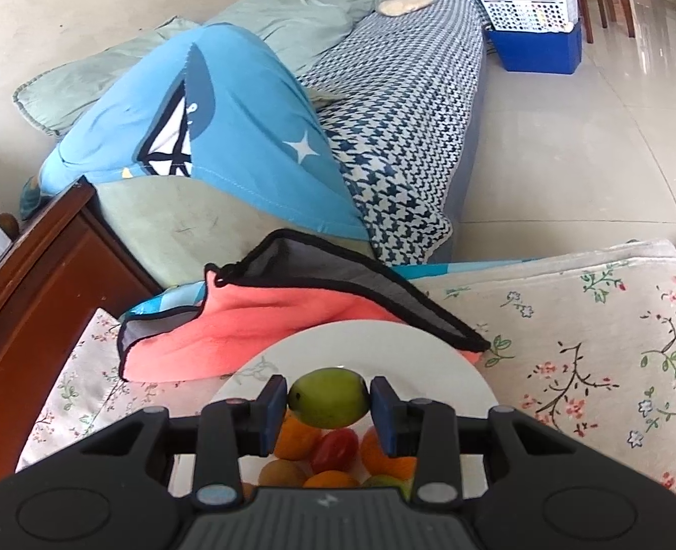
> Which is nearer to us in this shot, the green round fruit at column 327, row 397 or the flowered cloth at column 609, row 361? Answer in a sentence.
Comparing the green round fruit at column 327, row 397 and the flowered cloth at column 609, row 361, the smaller distance from the camera belongs to the green round fruit.
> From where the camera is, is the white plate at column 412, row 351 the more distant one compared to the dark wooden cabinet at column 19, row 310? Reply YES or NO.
NO
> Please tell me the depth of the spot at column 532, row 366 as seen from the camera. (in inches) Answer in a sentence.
In camera coordinates, the spot at column 532, row 366 has a depth of 7.4 inches.
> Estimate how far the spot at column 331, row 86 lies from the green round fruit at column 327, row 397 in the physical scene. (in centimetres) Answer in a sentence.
The segment joining the green round fruit at column 327, row 397 and the spot at column 331, row 86 has a length of 60.4 centimetres.
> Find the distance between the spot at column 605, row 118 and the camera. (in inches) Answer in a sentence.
The spot at column 605, row 118 appears at a camera distance of 33.3 inches.
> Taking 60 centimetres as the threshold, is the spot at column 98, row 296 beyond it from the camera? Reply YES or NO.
NO
